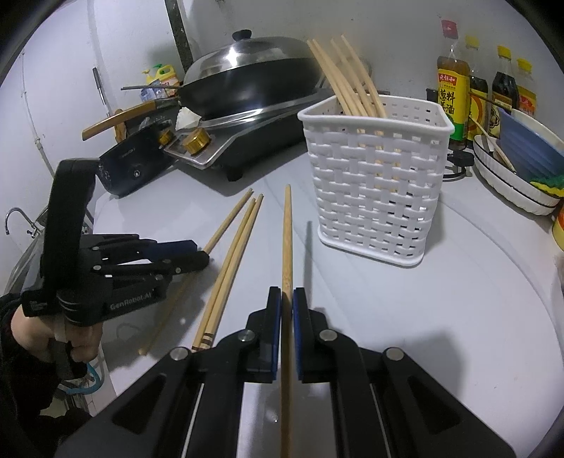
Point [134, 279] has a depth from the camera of 0.124 metres.
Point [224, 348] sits 0.069 metres from the camera.
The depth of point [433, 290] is 0.138 metres.
